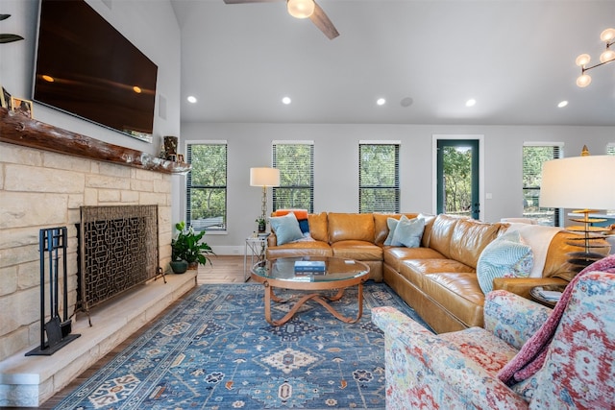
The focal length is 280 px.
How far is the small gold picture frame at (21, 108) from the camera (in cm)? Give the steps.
Edge pixels: (10, 103), (33, 110)
Physical size ≈ 13.4 cm
Size in the image = √((33 − 10)² + (110 − 103)²) = 24 px
Distance = focal length × physical size / size in the image = 280 × 13.4 / 24 = 156.3 cm
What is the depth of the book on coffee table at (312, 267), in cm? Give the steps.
Edge pixels: (294, 266), (325, 267)
Physical size ≈ 28.0 cm
Size in the image = √((325 − 294)² + (267 − 266)²) = 31 px
Distance = focal length × physical size / size in the image = 280 × 28.0 / 31 = 252.9 cm
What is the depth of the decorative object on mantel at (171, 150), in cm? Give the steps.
Edge pixels: (171, 135), (171, 160)
Physical size ≈ 28.8 cm
Size in the image = 160 − 135 = 25 px
Distance = focal length × physical size / size in the image = 280 × 28.8 / 25 = 322.6 cm
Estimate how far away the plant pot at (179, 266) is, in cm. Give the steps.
Edge pixels: (169, 265), (188, 265)
Physical size ≈ 21.8 cm
Size in the image = 188 − 169 = 19 px
Distance = focal length × physical size / size in the image = 280 × 21.8 / 19 = 321.3 cm
